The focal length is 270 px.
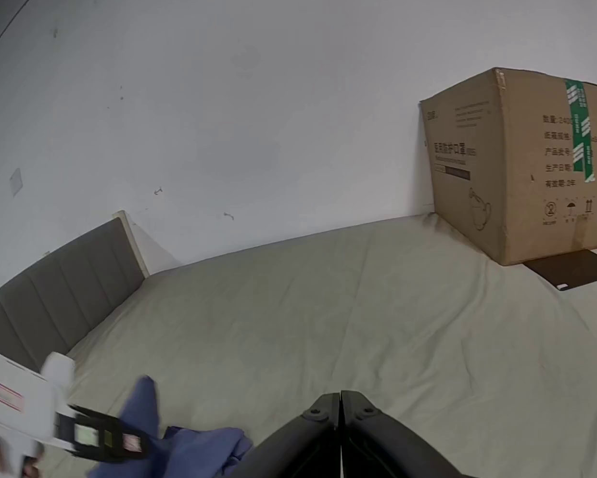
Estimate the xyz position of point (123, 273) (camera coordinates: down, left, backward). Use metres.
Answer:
(0.138, 0.882, -1.205)

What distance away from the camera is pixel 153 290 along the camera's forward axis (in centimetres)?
110.6

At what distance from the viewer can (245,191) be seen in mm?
1220

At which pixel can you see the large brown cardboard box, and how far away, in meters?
(528, 160), 0.472 meters

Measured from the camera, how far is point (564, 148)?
17.16 inches

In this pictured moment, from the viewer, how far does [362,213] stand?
3.888ft

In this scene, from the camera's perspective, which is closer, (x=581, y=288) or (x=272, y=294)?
(x=581, y=288)

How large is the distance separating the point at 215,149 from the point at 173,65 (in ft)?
1.597

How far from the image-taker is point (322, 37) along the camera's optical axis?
95.4cm

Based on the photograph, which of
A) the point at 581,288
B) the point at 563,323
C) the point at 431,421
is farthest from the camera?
the point at 581,288

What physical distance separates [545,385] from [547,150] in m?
0.544

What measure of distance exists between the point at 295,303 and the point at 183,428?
0.394 meters

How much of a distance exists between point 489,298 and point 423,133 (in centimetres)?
82.6

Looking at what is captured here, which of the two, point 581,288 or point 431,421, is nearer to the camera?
point 431,421

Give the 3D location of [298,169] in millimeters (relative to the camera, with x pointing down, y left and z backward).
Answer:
(-300, 7, -1162)

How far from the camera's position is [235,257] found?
3.912ft

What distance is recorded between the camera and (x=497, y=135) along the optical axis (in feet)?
1.637

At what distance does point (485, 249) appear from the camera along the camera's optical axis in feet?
2.179
